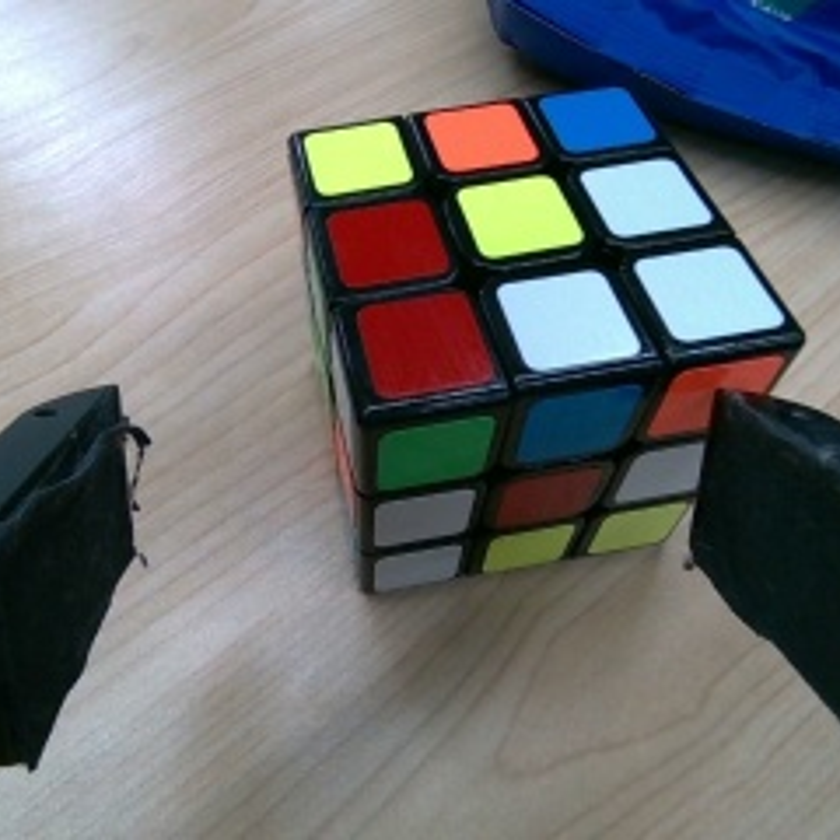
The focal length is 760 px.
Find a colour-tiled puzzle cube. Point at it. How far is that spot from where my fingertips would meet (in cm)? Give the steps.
Where the fingertips would meet: pixel (399, 470), depth: about 11.4 cm
Colour-tiled puzzle cube: pixel (544, 302), depth: about 8.4 cm
Forward = object depth - fingertip depth = 8.4 - 11.4 = -3.0 cm
Right of the fingertips: about 1.3 cm
Down from the fingertips: about -2.0 cm
Straight-line distance = sqrt(forward^2 + right^2 + down^2) = sqrt((-3.0)^2 + 1.3^2 + (-2.0)^2) = 3.8 cm
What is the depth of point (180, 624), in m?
0.133
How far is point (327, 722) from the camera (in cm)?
12.2
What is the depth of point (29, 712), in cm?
7.1
